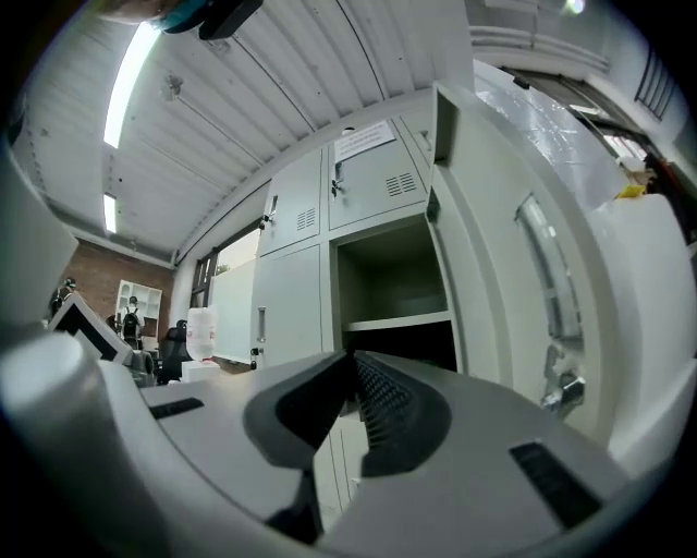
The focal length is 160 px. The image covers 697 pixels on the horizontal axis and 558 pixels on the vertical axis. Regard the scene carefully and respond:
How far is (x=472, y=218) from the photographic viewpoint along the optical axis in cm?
16.2

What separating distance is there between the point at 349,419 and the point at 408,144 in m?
0.717

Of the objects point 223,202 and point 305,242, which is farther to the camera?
point 223,202

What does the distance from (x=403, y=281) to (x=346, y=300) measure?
0.363 meters

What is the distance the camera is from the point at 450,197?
184 mm

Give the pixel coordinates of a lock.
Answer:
[561,391]

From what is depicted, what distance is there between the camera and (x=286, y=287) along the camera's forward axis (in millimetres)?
447

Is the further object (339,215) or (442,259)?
(339,215)

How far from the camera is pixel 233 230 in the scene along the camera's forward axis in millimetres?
2360

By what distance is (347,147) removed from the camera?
50.2cm

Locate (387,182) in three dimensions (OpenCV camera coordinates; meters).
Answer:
(0.093, -0.241, 0.390)

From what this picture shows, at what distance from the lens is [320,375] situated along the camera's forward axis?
79mm

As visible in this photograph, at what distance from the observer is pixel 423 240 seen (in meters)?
0.485

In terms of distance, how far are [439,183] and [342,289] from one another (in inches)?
12.64

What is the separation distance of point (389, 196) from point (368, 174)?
112 millimetres

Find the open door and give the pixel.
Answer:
(496, 218)

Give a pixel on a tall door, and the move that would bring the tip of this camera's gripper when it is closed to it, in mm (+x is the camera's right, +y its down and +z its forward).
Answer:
[291, 317], offset (-151, 59, 307)

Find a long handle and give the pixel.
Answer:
(554,273)

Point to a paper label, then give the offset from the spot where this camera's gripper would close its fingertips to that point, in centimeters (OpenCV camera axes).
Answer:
(366, 138), offset (6.0, -52.5, 36.8)

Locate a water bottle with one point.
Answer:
[200,328]

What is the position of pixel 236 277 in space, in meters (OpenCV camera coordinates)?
(-1.701, 0.032, 2.166)

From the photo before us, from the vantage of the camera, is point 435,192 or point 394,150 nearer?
point 435,192

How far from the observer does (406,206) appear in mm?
352
